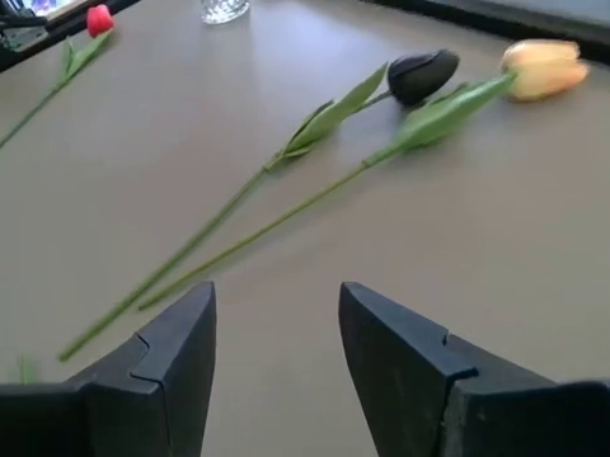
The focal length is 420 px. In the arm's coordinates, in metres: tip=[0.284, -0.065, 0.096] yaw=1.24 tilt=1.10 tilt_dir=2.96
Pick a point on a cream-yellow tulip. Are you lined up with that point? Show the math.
Cream-yellow tulip: at (543, 61)
Spot straight below the gripper: (336, 417)
Offset right in the picture ≈ 0.159 m
Offset up in the picture ≈ 0.191 m
Picture right, in the arm's axes = (cos(yaw), sin(yaw)) = (cos(1.24), sin(1.24)) = (0.325, 0.946)
Picture up, in the arm's axes = (-sin(yaw), cos(yaw)) = (-0.946, 0.325)
Move = offset right × picture right + offset up × picture up = 0.159 × (0.325, 0.946) + 0.191 × (-0.946, 0.325) = (-0.129, 0.212) m
Target = tip + move = (0.284, -0.065) + (-0.129, 0.212) = (0.155, 0.147) m
Distance to move = √((-0.129)² + 0.212²) = 0.248 m
Lined up (within 0.02 m)? 0.248 ≥ 0.02, so no
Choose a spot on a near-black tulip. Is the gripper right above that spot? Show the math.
Near-black tulip: at (420, 74)
Spot straight below the gripper: (336, 417)
Offset right in the picture ≈ 0.090 m
Offset up in the picture ≈ 0.207 m
Picture right, in the arm's axes = (cos(yaw), sin(yaw)) = (cos(1.24), sin(1.24)) = (0.325, 0.946)
Picture up, in the arm's axes = (-sin(yaw), cos(yaw)) = (-0.946, 0.325)
Move = offset right × picture right + offset up × picture up = 0.090 × (0.325, 0.946) + 0.207 × (-0.946, 0.325) = (-0.167, 0.152) m
Target = tip + move = (0.284, -0.065) + (-0.167, 0.152) = (0.117, 0.087) m
Distance to move = √((-0.167)² + 0.152²) = 0.226 m
Lined up (within 0.02 m)? 0.226 ≥ 0.02, so no
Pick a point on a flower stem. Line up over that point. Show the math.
Flower stem: at (388, 152)
Spot straight below the gripper: (336, 417)
Offset right in the picture ≈ 0.056 m
Offset up in the picture ≈ 0.154 m
Picture right, in the arm's axes = (cos(yaw), sin(yaw)) = (cos(1.24), sin(1.24)) = (0.325, 0.946)
Picture up, in the arm's axes = (-sin(yaw), cos(yaw)) = (-0.946, 0.325)
Move = offset right × picture right + offset up × picture up = 0.056 × (0.325, 0.946) + 0.154 × (-0.946, 0.325) = (-0.127, 0.103) m
Target = tip + move = (0.284, -0.065) + (-0.127, 0.103) = (0.157, 0.038) m
Distance to move = √((-0.127)² + 0.103²) = 0.164 m
Lined up before moving (within 0.02 m)? 0.164 ≥ 0.02, so no
